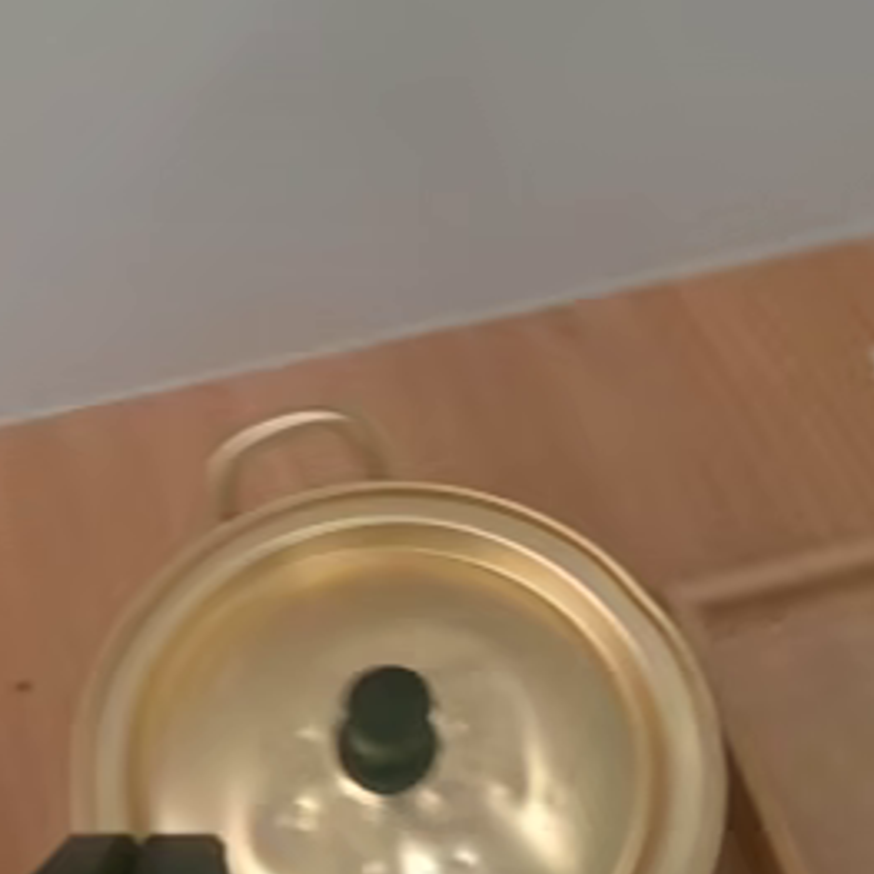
Edge to edge, how wide is the small black knob? Roughly is fine.
0.02 meters
Actual length of the small black knob, please. Roughly is fine.
0.03 meters
camera to the small black knob distance pls
Roughly is fine.
0.32 meters
